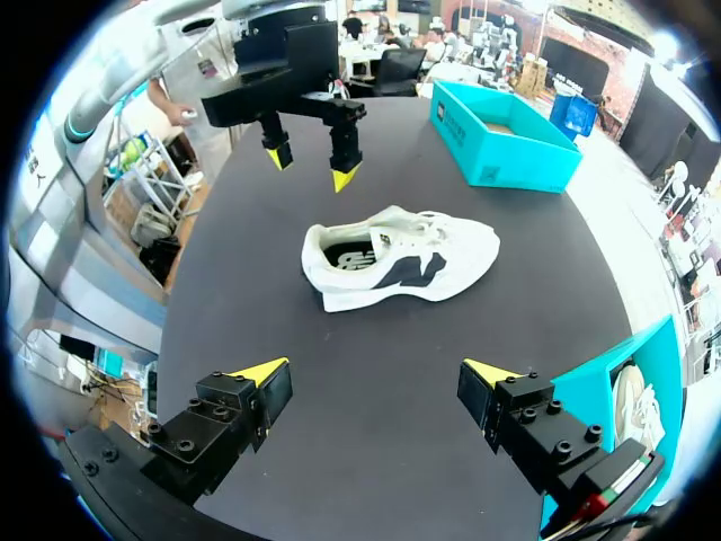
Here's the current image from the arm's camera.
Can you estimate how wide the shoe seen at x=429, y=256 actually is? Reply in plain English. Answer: Close to 11.5 centimeters.
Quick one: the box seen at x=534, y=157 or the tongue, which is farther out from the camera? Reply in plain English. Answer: The box is more distant.
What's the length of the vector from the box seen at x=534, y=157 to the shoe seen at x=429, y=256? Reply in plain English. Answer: About 36.5 centimeters apart.
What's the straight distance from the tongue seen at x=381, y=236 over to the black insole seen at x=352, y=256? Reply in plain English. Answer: 6.3 centimeters
